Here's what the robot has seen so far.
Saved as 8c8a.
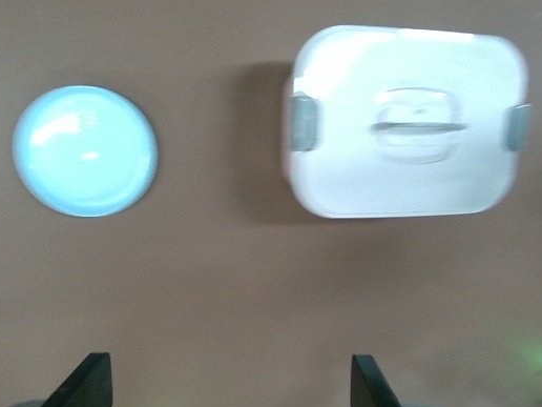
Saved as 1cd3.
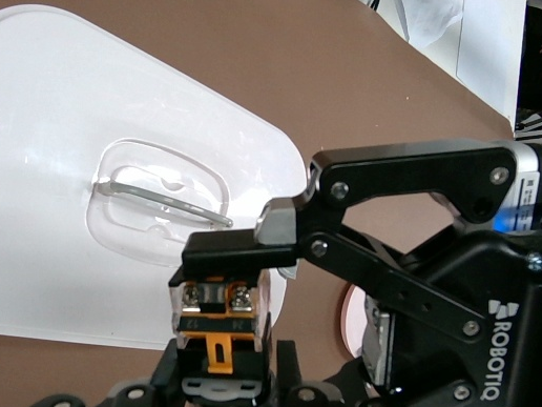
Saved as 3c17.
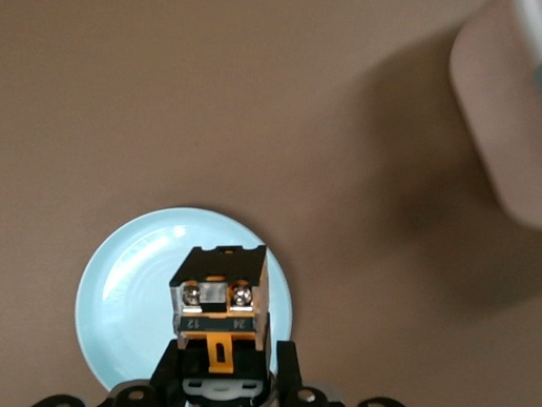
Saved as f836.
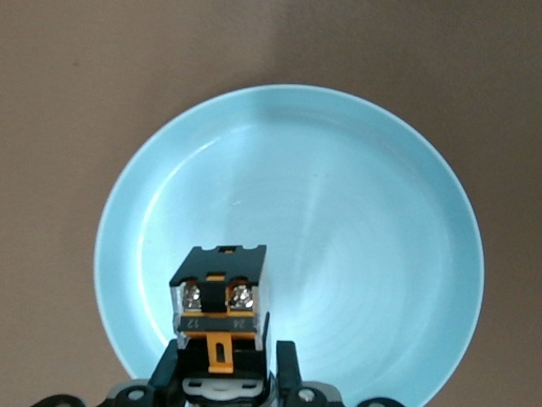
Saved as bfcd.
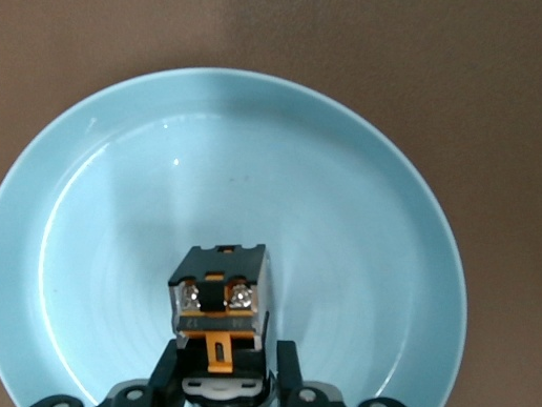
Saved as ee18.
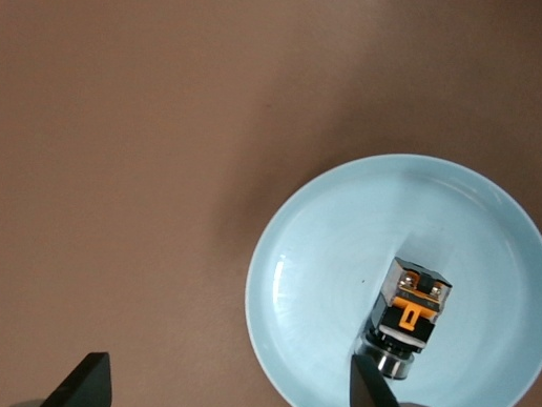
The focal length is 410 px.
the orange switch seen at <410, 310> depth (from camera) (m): 0.230
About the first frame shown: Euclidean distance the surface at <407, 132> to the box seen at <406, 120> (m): 0.015
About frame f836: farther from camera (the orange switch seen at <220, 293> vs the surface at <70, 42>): surface at <70, 42>
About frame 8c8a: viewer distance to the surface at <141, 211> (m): 0.622
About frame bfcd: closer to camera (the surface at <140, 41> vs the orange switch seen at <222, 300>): orange switch seen at <222, 300>
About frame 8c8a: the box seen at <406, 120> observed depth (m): 0.537
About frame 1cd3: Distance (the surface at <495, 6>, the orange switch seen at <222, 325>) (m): 1.304
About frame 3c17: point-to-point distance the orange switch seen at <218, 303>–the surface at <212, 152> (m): 0.251
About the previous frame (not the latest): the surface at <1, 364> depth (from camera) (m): 0.159
